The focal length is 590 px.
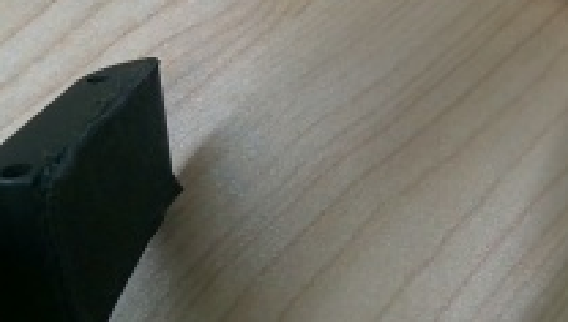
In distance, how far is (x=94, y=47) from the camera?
116 millimetres

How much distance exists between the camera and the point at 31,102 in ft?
0.373

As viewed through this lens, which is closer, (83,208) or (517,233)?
(83,208)

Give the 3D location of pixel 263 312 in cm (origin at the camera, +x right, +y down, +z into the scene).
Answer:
(-0.3, 2.4, 9.8)

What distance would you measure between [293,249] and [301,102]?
0.087ft

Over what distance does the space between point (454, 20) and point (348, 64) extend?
23mm

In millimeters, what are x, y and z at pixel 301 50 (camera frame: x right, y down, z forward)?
(4, -21, 111)

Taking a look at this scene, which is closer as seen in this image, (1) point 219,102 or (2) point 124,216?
(2) point 124,216

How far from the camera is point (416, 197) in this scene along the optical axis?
100 millimetres

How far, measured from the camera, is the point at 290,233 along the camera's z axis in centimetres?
10.1

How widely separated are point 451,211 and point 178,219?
1.82 inches

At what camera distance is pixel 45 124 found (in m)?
0.077

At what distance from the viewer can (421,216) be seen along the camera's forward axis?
99 mm

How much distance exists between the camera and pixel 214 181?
0.105 metres

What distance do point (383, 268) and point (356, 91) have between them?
32 mm

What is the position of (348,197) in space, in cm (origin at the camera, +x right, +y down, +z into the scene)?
(1.1, 0.6, 10.2)

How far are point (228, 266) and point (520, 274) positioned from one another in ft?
0.157

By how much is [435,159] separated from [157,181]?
0.046 meters

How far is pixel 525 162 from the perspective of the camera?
0.327ft

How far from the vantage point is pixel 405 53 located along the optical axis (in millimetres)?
108

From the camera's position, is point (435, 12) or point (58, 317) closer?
point (58, 317)
